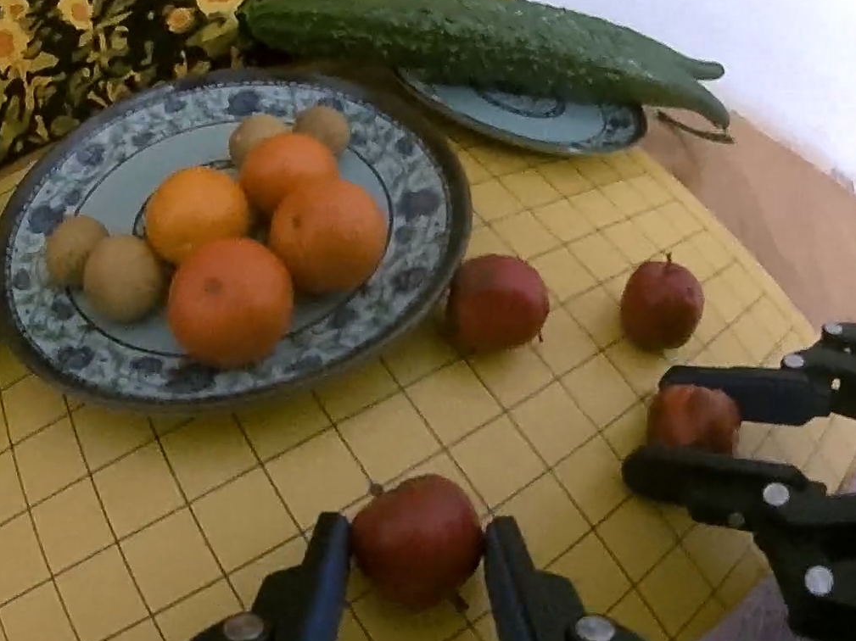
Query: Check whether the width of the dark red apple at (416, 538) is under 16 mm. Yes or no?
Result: no
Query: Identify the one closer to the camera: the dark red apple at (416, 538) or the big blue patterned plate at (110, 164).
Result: the dark red apple
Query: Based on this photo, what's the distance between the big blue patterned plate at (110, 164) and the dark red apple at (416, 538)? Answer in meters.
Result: about 0.192 m
